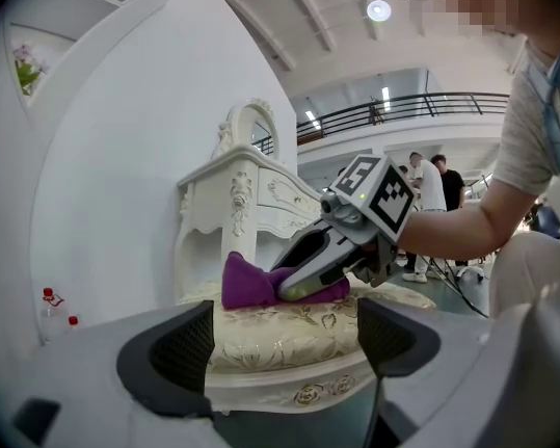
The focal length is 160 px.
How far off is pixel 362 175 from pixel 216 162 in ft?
1.464

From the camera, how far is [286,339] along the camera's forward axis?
112 millimetres

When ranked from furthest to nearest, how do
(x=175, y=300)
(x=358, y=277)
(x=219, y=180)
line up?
1. (x=175, y=300)
2. (x=219, y=180)
3. (x=358, y=277)

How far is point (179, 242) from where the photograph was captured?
1.844 feet

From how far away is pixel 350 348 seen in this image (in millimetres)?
111

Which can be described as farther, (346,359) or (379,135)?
(379,135)

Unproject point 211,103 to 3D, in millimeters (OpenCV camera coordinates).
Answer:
(-420, -726, 773)

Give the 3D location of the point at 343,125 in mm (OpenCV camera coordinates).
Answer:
(1582, -2520, 3412)

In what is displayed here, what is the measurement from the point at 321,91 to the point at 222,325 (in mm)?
5423

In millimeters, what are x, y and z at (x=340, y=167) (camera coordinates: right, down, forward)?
(1484, -1401, 3601)

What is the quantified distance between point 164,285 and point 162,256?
12.5 cm

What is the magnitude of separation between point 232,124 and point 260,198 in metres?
0.684

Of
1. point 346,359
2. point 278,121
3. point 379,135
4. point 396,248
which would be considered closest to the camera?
point 346,359

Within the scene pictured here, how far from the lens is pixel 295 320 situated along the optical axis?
0.437 feet

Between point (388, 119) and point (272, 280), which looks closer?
point (272, 280)

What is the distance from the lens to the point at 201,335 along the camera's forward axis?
0.082 metres

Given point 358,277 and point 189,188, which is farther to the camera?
point 189,188

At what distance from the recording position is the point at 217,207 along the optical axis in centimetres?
47.5

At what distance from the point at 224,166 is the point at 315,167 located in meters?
3.664

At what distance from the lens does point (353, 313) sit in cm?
13.9

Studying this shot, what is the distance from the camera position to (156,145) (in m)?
0.550

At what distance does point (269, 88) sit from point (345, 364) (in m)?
1.862

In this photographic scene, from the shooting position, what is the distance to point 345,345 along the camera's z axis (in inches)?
4.36
